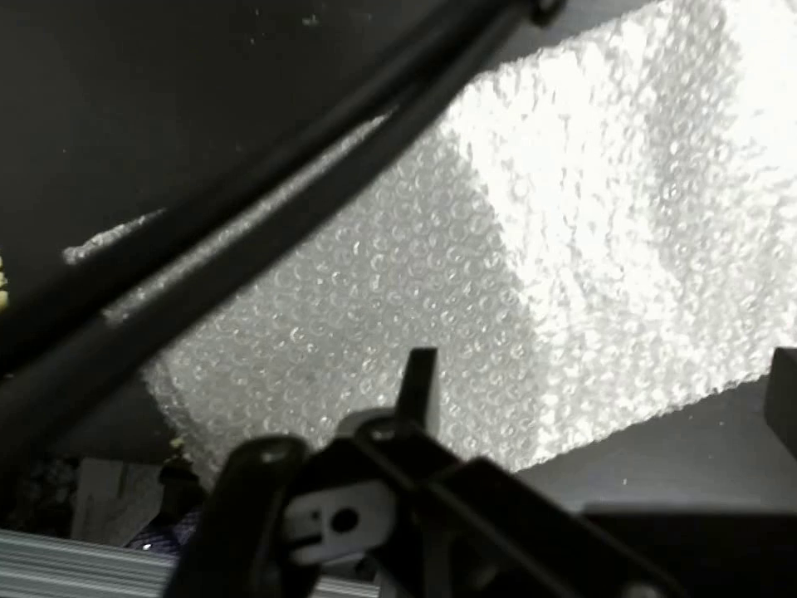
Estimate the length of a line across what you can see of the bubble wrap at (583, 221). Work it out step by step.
Physical size: about 21.7 cm
Edge pixels: (521, 61), (658, 414)
Apparent size = sqrt((658 - 521)^2 + (414 - 61)^2) = 379 px
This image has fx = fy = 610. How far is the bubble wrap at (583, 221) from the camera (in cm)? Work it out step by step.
Distance = focal length * physical size / apparent size = 610 * 21.7 / 379 = 34.9 cm
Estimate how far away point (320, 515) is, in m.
0.112
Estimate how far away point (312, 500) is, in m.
0.109
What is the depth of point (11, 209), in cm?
33.7
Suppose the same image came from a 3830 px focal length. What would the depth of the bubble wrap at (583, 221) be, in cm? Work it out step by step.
Distance = focal length * physical size / apparent size = 3830 * 21.7 / 379 = 219.3 cm
